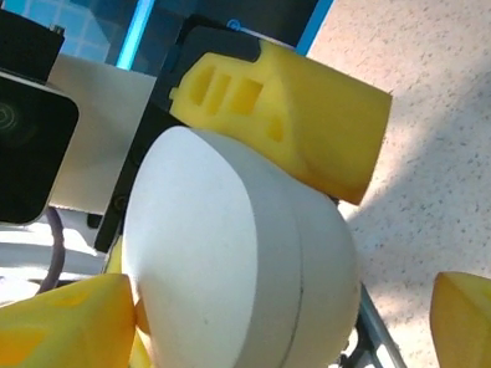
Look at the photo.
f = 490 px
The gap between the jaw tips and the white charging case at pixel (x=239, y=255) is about 2.6 centimetres.
